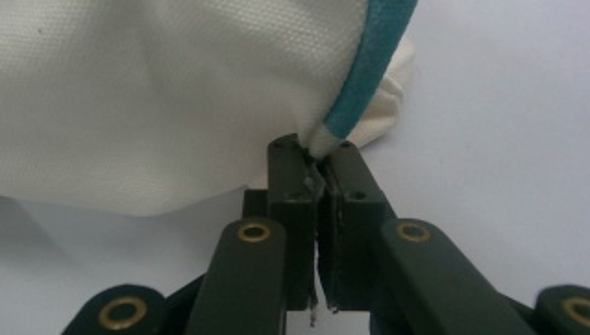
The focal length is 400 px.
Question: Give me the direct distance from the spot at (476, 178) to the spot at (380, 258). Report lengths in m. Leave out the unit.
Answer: 0.098

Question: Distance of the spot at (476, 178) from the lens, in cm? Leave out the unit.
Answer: 15.4

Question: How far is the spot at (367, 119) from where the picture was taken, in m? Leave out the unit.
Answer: 0.154

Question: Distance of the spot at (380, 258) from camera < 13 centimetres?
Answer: Yes

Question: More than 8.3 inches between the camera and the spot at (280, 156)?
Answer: No

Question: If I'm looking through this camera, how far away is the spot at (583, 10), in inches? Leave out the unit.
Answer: 7.8

